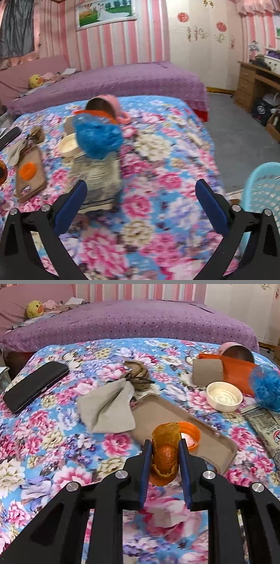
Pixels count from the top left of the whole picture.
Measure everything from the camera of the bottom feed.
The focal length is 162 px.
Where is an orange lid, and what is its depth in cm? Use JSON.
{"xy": [190, 434], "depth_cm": 18.8}
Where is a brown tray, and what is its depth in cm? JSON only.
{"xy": [164, 410], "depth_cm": 22.8}
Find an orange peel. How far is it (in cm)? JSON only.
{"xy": [166, 456], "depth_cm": 10.6}
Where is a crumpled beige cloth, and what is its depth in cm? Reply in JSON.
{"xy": [107, 408], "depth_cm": 20.1}
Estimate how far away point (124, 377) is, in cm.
23.6
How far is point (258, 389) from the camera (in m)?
0.211
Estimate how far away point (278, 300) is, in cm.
177.1
